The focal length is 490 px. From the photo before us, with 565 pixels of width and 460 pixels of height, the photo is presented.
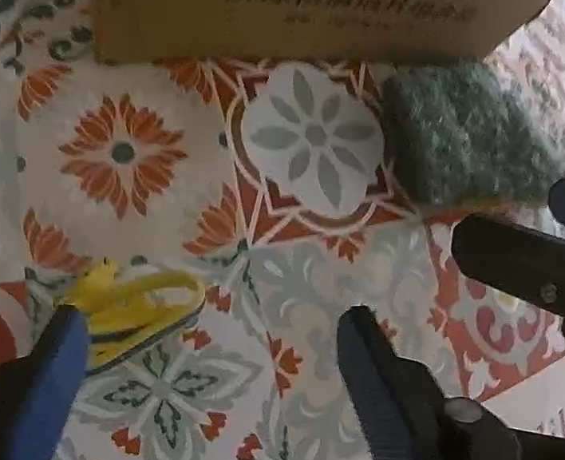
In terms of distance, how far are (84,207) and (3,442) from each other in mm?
138

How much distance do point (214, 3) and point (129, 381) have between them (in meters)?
0.155

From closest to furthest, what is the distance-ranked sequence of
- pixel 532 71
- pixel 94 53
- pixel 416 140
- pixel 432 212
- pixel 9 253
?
pixel 9 253
pixel 94 53
pixel 416 140
pixel 432 212
pixel 532 71

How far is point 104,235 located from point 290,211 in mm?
82

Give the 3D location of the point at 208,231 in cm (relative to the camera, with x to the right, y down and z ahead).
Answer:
(-3.1, 0.1, 20.5)

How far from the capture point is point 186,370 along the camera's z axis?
0.610 feet

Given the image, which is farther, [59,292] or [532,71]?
[532,71]

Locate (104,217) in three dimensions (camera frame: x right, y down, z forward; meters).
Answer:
(-0.073, -0.004, 0.191)

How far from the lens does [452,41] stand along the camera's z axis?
0.820 ft

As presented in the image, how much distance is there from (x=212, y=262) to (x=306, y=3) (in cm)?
11.8

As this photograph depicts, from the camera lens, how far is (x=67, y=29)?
209 millimetres

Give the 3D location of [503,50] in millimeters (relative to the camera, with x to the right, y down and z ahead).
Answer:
(165, -125, 316)

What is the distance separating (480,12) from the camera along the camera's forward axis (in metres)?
0.223

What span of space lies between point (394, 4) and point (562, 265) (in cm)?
15.2

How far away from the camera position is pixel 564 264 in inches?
4.14

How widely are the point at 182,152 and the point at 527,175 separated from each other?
0.177m

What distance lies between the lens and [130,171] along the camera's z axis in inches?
7.90

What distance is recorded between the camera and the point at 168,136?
0.211 metres

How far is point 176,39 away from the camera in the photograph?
20.3 centimetres

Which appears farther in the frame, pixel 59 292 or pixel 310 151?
pixel 310 151

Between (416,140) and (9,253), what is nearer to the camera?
(9,253)

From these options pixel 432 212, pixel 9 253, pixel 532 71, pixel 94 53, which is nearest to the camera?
pixel 9 253

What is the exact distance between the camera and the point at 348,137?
0.798 feet
